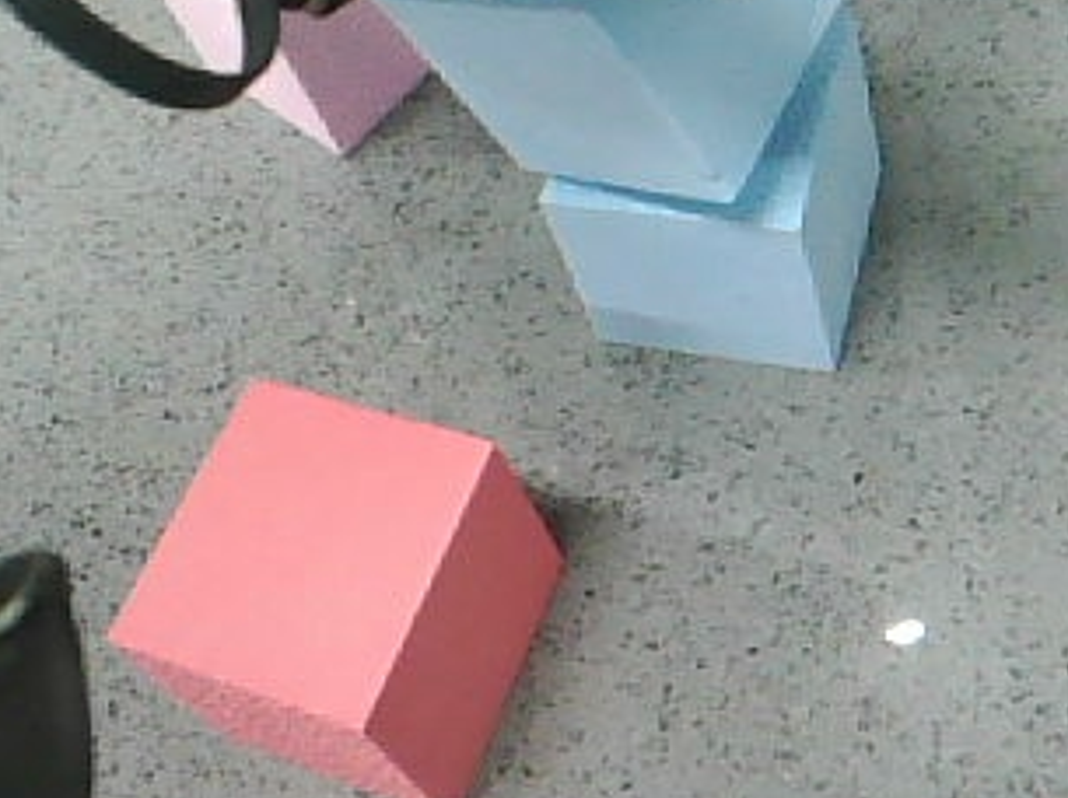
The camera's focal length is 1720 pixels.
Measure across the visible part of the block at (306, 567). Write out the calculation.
Real size ≈ 8.1 cm
Edges: (177, 514), (523, 657)
Apparent size = √((523 − 177)² + (657 − 514)²) = 374 px
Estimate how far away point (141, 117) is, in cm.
50.7
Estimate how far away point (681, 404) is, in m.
0.409
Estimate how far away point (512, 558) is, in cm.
36.3
